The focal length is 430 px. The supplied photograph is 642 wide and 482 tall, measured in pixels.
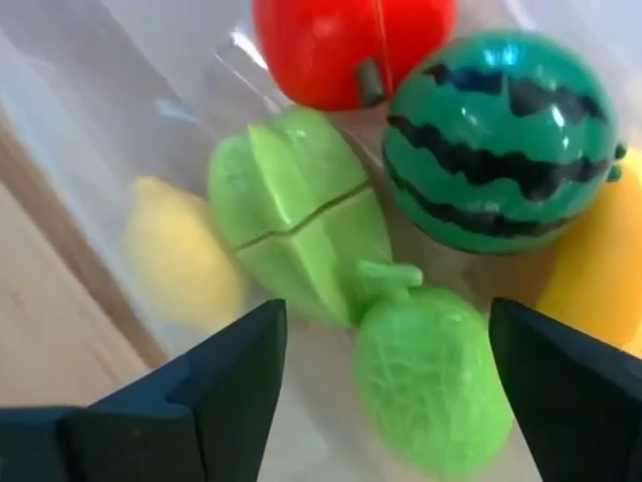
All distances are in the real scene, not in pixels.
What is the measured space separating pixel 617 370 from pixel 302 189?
0.09 meters

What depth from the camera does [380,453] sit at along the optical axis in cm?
17.5

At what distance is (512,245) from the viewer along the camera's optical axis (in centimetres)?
10.8

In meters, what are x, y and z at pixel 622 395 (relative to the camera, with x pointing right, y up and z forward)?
(0.043, -0.022, 0.058)

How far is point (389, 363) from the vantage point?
124 mm

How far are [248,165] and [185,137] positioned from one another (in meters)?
0.07

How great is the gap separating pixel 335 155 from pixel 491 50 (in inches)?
1.99

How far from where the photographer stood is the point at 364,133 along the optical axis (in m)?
0.16

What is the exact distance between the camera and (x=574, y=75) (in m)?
0.09

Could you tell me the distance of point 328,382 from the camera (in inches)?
6.97

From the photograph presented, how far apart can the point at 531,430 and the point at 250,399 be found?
0.06 metres

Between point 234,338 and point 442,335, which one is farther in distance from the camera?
point 442,335

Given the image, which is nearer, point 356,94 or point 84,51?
point 356,94

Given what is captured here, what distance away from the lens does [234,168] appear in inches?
5.00

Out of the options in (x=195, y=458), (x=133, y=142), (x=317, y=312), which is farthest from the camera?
(x=133, y=142)

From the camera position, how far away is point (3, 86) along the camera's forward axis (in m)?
0.20

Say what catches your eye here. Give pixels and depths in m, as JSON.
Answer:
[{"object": "watermelon", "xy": [502, 141], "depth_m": 0.093}]

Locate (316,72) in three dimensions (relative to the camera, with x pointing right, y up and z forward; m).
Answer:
(-0.001, 0.047, 0.121)
